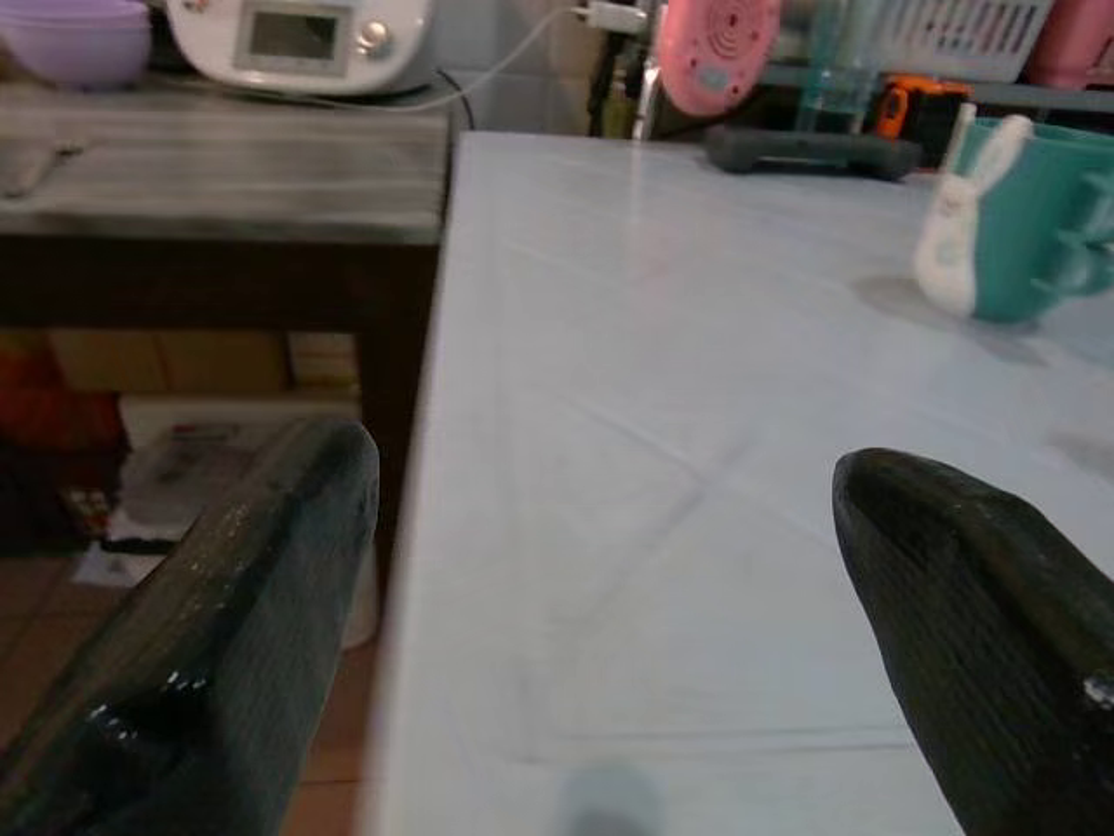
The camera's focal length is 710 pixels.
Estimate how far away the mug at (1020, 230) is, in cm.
33.9
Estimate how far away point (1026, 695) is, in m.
0.063
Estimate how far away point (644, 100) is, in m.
0.759
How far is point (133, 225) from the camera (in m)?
0.445
